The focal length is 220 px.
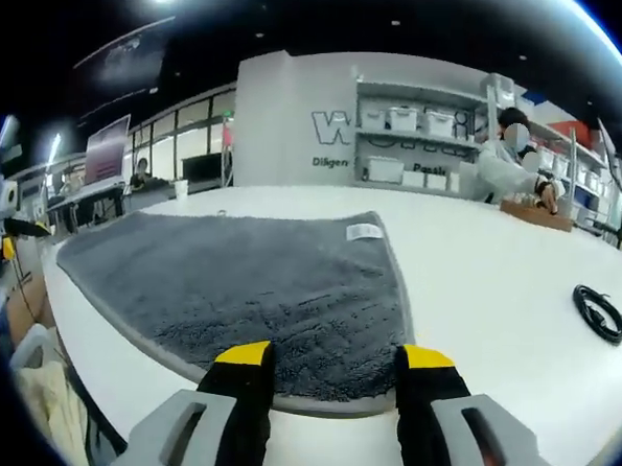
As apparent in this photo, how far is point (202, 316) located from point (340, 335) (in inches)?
3.89

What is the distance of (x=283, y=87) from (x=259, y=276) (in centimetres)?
299.8

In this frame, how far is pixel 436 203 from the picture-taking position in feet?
2.382

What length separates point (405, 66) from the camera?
2056 millimetres

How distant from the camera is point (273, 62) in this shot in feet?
7.697

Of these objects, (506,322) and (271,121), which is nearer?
(506,322)

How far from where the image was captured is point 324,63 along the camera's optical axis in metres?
2.323

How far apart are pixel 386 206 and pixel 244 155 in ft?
8.564

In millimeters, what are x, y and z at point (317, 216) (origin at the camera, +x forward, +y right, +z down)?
(470, 13, -34)

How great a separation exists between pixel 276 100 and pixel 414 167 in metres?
1.954

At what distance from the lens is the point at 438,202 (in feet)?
2.524

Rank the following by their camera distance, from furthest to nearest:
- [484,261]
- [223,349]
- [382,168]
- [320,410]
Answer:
[382,168] → [484,261] → [223,349] → [320,410]

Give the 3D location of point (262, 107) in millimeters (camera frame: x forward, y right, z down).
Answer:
(2559, -662, -1677)

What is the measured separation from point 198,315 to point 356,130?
7.213ft

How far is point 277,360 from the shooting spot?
10.5cm

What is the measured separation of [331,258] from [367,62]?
306.9 centimetres

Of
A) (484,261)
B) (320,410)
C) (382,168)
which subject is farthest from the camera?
(382,168)

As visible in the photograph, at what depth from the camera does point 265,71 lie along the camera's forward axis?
2405mm

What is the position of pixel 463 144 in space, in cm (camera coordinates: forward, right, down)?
(170.0, 149.5, -91.7)

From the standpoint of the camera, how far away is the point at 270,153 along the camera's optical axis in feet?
8.895

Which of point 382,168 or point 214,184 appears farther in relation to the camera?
point 214,184

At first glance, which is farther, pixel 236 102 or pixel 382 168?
pixel 236 102

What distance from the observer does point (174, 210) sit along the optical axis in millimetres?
616
